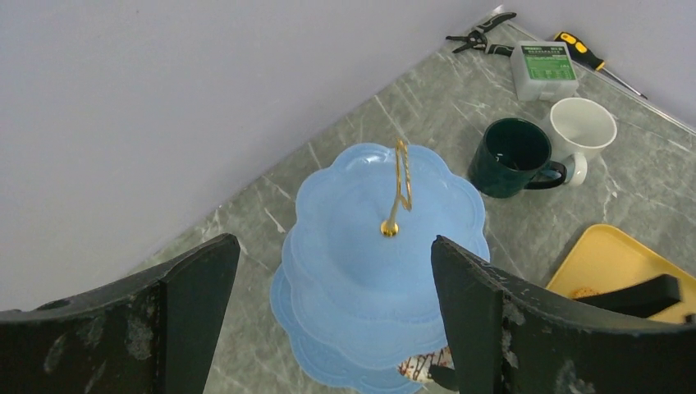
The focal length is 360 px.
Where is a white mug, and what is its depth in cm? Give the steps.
Pixel: (579, 125)
Edges: (545, 116), (597, 154)
Size in pixels = sqrt((597 - 545)**2 + (154 - 116)**2) = 64 px
Actual size ~ 8.3 cm
Distance = focal length * actual size / size in pixels = 360 * 8.3 / 64 = 46.7 cm
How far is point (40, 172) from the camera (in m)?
0.324
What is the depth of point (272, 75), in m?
0.444
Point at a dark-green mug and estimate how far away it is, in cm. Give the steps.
Pixel: (496, 171)
Edges: (505, 118), (521, 189)
Size in pixels = sqrt((521 - 505)**2 + (189 - 118)**2) = 73 px
Actual size ~ 10.1 cm
Distance = focal length * actual size / size in pixels = 360 * 10.1 / 73 = 49.8 cm
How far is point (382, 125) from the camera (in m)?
0.593
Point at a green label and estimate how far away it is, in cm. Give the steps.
Pixel: (547, 59)
Edges: (526, 62), (570, 62)
Size in pixels = 570 - 526 = 44 px
Actual size ~ 7.4 cm
Distance = focal length * actual size / size in pixels = 360 * 7.4 / 44 = 60.5 cm
